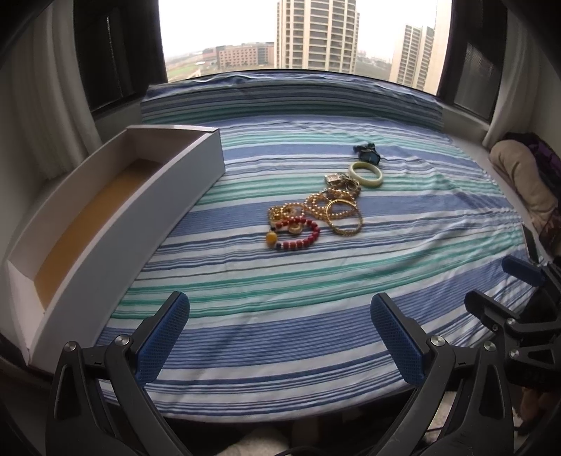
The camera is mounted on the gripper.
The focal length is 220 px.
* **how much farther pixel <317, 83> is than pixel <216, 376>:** 388 millimeters
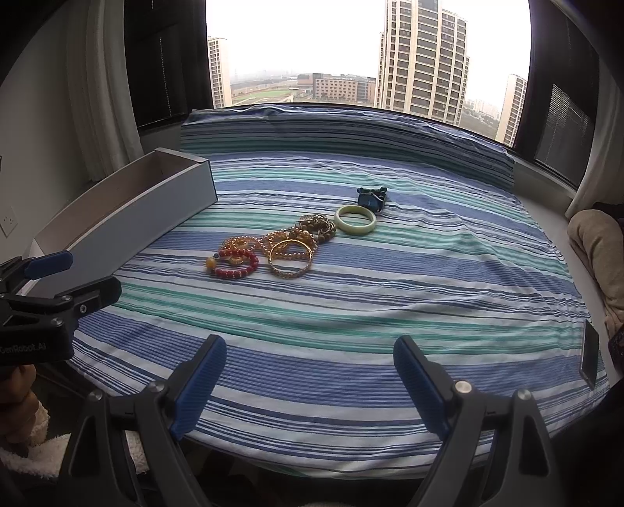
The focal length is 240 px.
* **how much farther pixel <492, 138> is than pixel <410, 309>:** 359 millimeters
